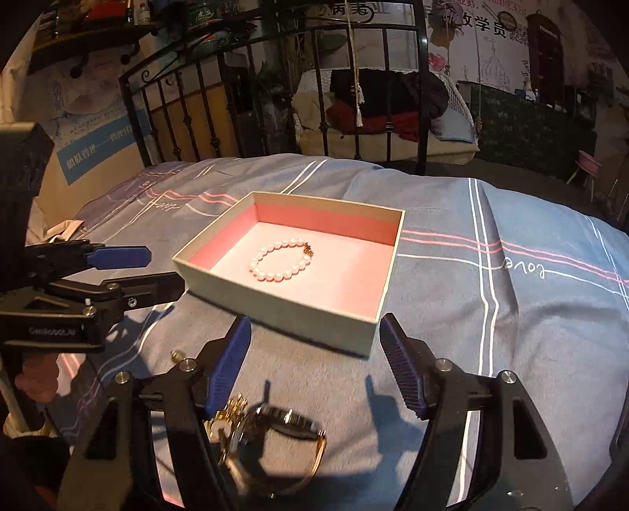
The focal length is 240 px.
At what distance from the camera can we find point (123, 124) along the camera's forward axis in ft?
2.516

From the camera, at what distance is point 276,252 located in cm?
28.6

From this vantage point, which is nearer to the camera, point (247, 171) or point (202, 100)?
point (247, 171)

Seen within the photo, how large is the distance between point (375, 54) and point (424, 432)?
2.564 meters

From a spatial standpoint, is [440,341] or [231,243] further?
[231,243]

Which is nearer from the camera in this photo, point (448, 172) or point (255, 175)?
point (255, 175)

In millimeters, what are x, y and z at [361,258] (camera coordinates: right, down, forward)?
(53, 5, 263)

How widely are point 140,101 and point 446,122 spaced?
1648mm

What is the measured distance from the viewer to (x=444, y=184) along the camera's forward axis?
36.6 cm

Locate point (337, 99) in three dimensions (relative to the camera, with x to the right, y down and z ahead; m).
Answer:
(0.149, -0.972, 1.292)

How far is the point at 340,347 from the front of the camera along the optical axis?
17.7 centimetres

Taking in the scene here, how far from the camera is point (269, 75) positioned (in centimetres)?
172.3

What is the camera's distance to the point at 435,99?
3.706 ft

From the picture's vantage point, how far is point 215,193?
404 mm

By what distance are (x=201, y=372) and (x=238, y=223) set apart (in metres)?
0.251

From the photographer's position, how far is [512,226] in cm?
25.9

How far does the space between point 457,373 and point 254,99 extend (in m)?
1.670
